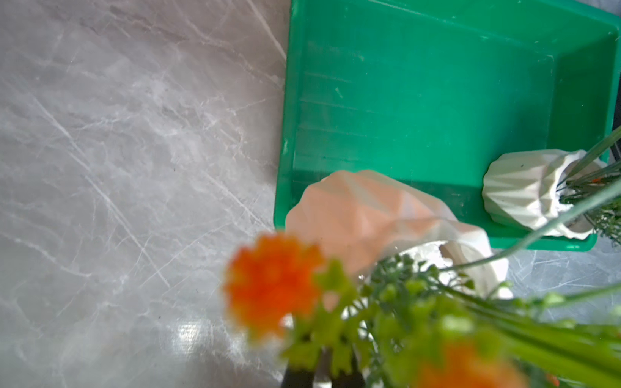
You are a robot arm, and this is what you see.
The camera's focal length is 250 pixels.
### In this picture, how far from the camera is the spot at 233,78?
The spot at 233,78 sits about 25.2 cm away.

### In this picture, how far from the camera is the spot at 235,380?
The spot at 235,380 sits about 27.6 cm away.

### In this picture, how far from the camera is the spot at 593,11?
The spot at 593,11 sits about 25.1 cm away.

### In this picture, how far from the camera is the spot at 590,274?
The spot at 590,274 sits about 36.6 cm away.

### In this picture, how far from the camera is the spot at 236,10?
The spot at 236,10 sits about 24.8 cm away.

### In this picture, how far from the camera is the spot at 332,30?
The spot at 332,30 sits about 26.2 cm away.

